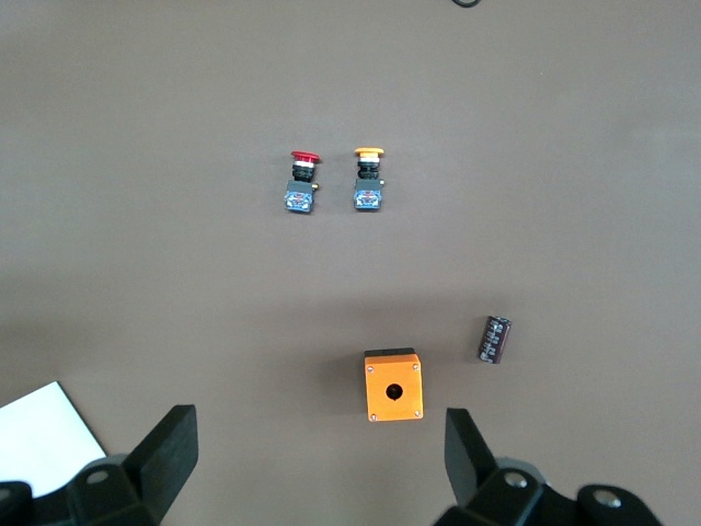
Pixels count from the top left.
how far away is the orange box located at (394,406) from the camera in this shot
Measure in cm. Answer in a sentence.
The orange box located at (394,406) lies at roughly 55.4 cm from the camera.
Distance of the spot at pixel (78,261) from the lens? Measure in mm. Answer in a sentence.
The spot at pixel (78,261) lies at roughly 603 mm from the camera.
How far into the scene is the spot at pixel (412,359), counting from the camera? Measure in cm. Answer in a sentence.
The spot at pixel (412,359) sits 56.0 cm from the camera.
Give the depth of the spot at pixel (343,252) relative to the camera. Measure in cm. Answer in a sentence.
From the lens, the spot at pixel (343,252) is about 59.7 cm away.
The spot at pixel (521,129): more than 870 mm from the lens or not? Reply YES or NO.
NO
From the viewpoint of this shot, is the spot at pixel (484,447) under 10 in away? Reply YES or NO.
YES
